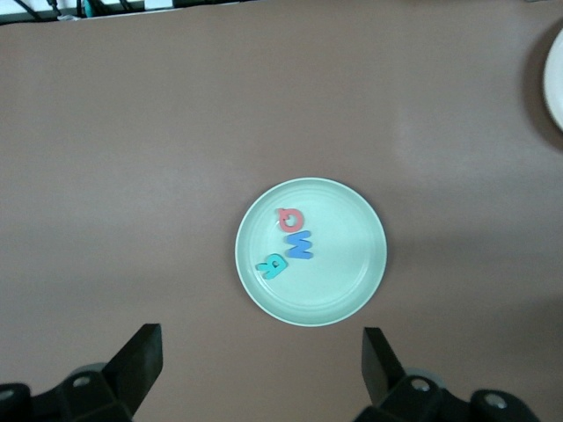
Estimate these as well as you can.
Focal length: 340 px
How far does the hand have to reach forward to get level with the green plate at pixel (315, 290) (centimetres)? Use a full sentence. To be level with the green plate at pixel (315, 290), the gripper must still advance 30.5 cm.
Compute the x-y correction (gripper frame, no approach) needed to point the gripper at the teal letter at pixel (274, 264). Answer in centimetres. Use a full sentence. To center the teal letter at pixel (274, 264) on the tool axis, the gripper moves 0.3 cm to the left and 3.3 cm down.
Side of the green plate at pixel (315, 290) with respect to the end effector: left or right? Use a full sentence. Relative to my fingers, the green plate at pixel (315, 290) is on my right.
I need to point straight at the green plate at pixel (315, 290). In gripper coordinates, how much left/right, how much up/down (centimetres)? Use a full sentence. In the gripper's frame, pointing the fingers straight at the green plate at pixel (315, 290) calls for a shift of 5.3 cm to the right and 7.0 cm down.
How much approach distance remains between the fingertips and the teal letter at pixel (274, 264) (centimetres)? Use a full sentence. Depth-wise, along the approach, the teal letter at pixel (274, 264) lies in front of the fingers by 30.5 cm.
